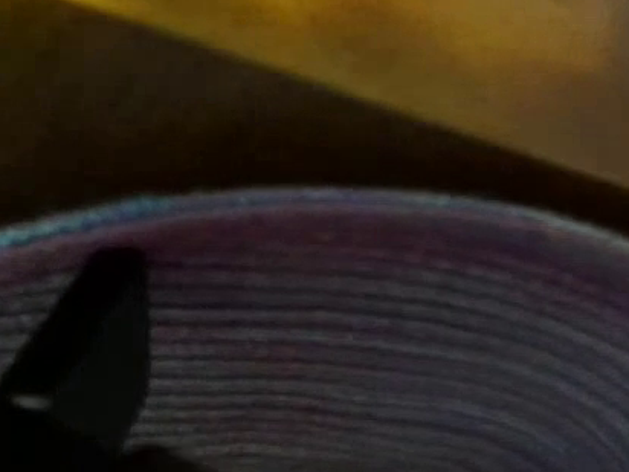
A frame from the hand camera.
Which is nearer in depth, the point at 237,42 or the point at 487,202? The point at 237,42.
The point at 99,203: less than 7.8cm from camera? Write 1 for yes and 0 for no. 0
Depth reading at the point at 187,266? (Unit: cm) About 14.3cm.
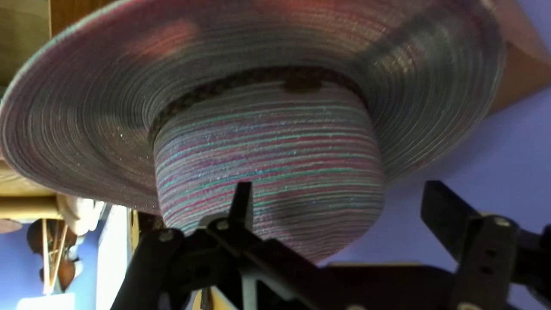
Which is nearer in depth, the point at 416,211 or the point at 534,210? The point at 534,210.
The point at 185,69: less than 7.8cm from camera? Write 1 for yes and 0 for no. 0
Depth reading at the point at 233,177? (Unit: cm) About 16.6cm.
